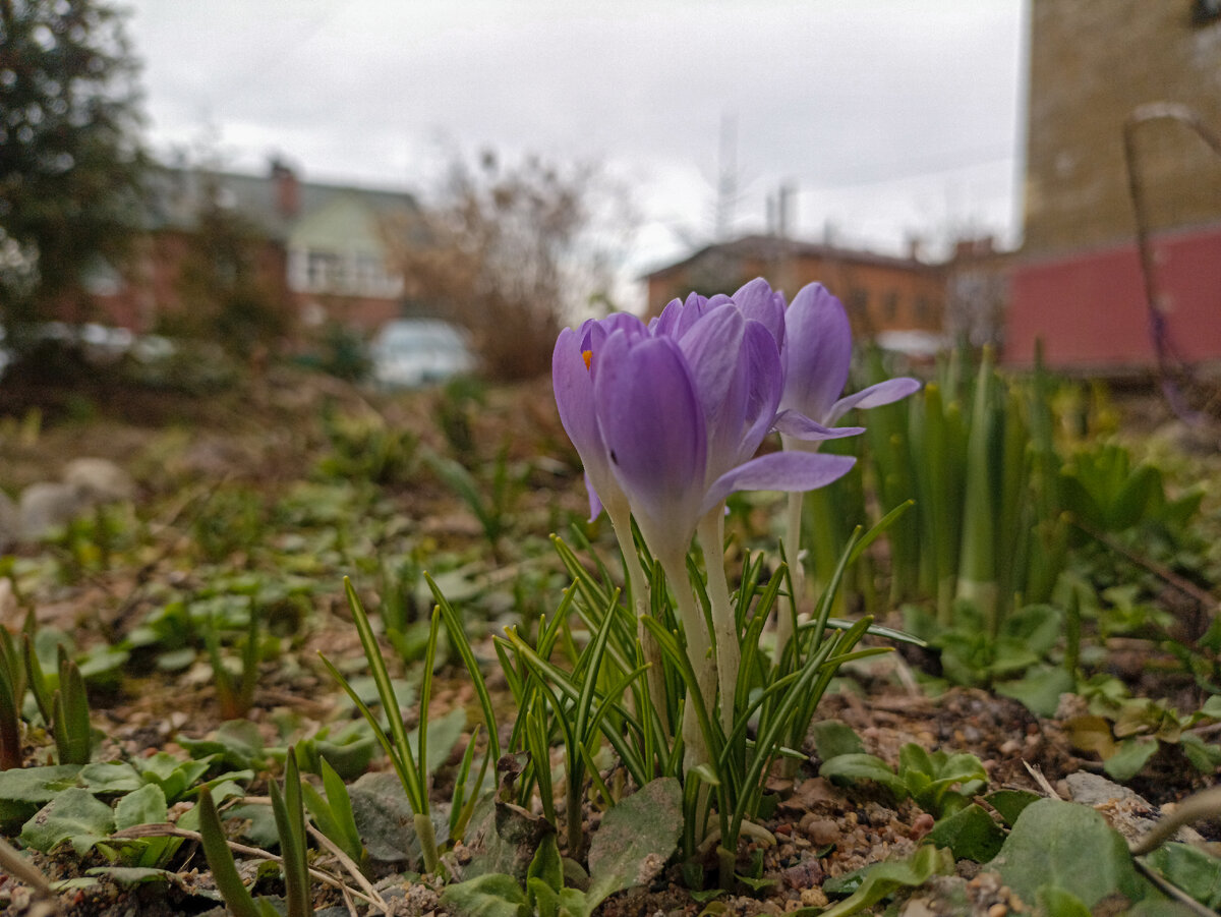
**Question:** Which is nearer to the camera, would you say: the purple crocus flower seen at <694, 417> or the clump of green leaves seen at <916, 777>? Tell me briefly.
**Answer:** Going with the purple crocus flower.

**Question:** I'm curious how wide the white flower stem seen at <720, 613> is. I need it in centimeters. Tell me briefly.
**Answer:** About 0.4 cm, judging by the image.

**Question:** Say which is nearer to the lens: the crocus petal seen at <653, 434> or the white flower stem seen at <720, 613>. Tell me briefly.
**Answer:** Looks like the crocus petal.

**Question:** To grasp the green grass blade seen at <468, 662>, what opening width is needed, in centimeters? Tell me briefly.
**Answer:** 0.3 cm wide.

